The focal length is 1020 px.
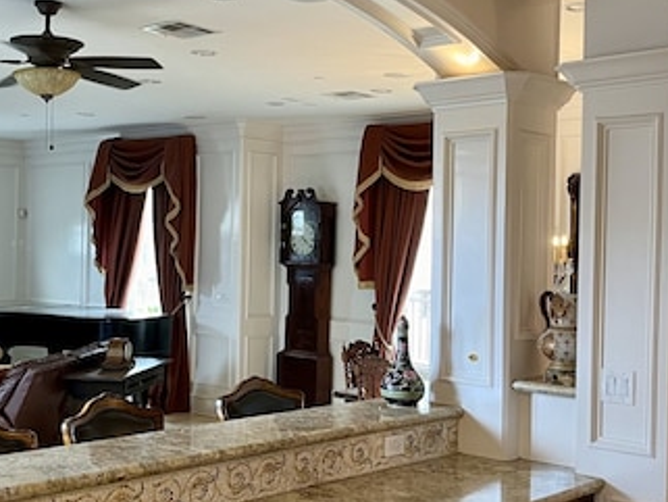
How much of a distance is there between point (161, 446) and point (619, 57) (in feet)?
6.75

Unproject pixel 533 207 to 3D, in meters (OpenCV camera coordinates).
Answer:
(0.78, -0.17, 4.01)

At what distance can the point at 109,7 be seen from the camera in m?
5.13

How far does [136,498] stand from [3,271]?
9433 millimetres

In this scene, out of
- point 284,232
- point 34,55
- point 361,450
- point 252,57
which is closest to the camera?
point 361,450

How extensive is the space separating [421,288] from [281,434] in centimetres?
587

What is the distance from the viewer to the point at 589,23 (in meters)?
3.73

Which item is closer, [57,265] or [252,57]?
[252,57]

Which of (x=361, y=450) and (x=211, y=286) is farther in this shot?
(x=211, y=286)

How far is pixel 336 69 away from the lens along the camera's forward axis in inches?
269

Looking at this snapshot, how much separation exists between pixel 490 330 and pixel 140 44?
126 inches

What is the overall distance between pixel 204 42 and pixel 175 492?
367 cm

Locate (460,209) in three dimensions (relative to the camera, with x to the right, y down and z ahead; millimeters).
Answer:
(496, -164, 4016)

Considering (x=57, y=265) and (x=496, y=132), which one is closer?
(x=496, y=132)

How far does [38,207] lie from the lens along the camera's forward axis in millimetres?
11620

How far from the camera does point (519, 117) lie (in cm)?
393

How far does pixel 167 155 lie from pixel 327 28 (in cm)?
477

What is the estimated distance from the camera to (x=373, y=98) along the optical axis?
8147 millimetres

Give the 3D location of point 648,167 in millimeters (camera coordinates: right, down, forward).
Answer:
(1081, -288, 3561)

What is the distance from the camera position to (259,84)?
7479 mm

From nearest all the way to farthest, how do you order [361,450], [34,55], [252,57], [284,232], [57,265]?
[361,450]
[34,55]
[252,57]
[284,232]
[57,265]

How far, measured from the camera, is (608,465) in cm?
365

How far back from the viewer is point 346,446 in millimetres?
3466
